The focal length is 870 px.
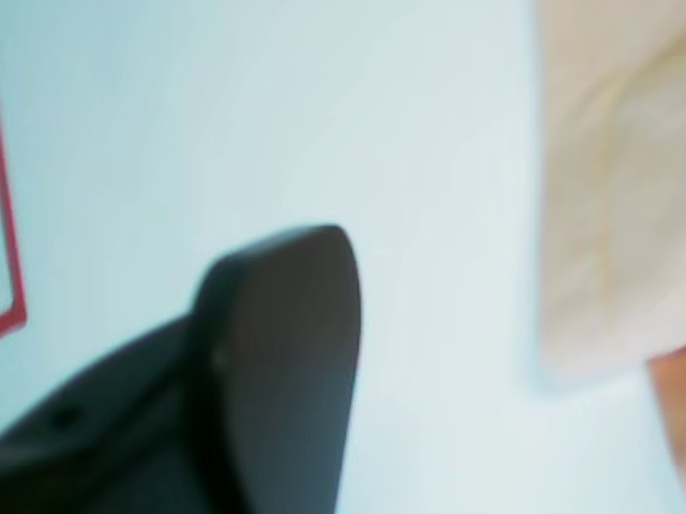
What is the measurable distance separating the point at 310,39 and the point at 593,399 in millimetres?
151

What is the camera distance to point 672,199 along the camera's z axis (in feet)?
0.633

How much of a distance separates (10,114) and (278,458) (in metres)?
0.388

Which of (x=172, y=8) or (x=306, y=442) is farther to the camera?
(x=172, y=8)

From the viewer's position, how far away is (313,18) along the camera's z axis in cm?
29.3

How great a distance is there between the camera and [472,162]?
0.786 ft

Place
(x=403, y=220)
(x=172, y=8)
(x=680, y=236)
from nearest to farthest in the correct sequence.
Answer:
(x=680, y=236), (x=403, y=220), (x=172, y=8)

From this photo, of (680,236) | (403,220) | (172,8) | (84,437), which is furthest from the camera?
(172,8)

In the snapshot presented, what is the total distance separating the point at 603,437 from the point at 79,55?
28.8 centimetres

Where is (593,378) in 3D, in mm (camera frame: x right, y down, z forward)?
(61, 30, 206)

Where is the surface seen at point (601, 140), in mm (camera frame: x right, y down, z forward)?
(63, -29, 209)

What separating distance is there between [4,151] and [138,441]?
397 millimetres

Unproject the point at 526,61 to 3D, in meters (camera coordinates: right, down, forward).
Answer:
(0.048, -0.051, 0.228)

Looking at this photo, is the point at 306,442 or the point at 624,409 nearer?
the point at 306,442

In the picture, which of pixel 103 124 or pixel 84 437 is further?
pixel 103 124

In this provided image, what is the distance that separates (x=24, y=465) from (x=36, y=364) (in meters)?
0.362

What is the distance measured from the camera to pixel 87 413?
0.084 metres

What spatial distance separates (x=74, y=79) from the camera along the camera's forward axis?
40.7cm

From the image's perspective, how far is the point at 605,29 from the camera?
210mm

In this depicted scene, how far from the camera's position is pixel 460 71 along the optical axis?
9.64 inches

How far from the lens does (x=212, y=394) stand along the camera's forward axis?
8.7 cm

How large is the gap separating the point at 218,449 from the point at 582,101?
156 millimetres

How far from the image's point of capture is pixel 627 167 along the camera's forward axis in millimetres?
203
